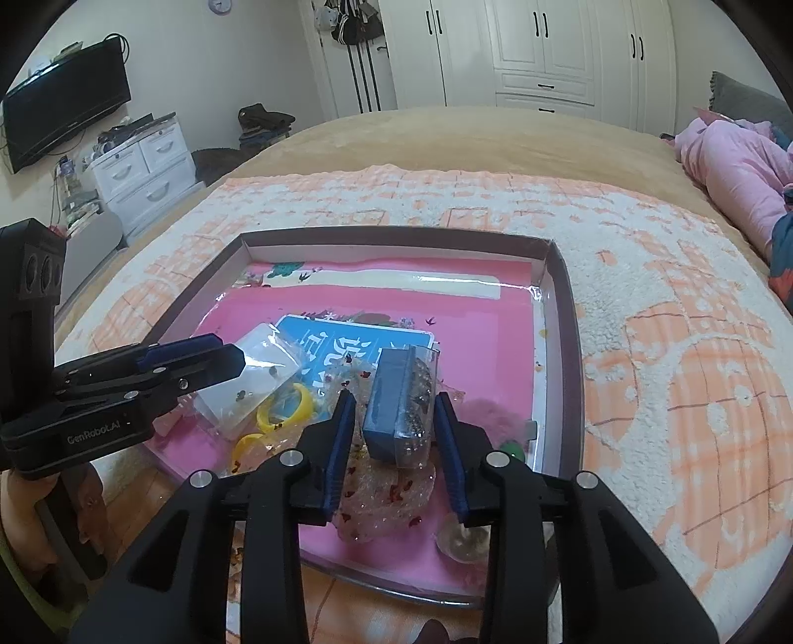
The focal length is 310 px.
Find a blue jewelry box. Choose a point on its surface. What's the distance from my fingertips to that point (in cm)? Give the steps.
Where the fingertips would meet: at (396, 409), depth ~ 12.9 cm
Blue jewelry box: at (399, 400), depth ~ 10.4 cm
Ahead = object depth - fingertip depth = 10.4 - 12.9 = -2.5 cm
Right of the fingertips ~ 0.1 cm
Down from the fingertips ~ -1.1 cm
Straight-line distance = sqrt(ahead**2 + right**2 + down**2) = sqrt((-2.5)**2 + 0.1**2 + (-1.1)**2) = 2.7 cm
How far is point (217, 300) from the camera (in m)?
0.27
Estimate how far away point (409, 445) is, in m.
0.10
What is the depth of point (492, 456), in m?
0.08
